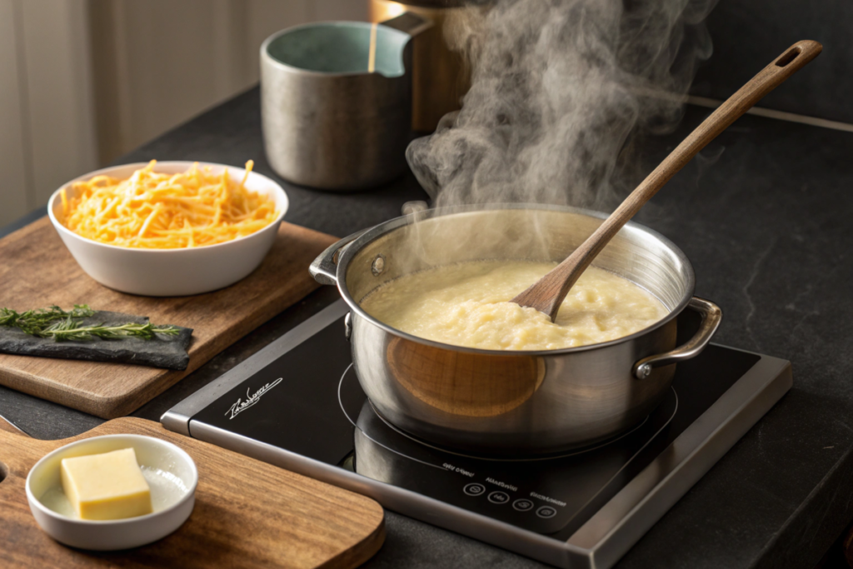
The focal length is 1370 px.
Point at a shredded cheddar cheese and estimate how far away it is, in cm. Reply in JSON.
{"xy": [167, 208], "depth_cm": 101.2}
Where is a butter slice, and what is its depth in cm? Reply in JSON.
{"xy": [106, 486], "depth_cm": 73.8}
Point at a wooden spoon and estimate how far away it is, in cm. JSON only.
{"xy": [660, 175], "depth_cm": 88.1}
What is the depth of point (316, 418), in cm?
86.1
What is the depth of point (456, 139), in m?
1.082
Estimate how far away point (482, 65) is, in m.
1.191
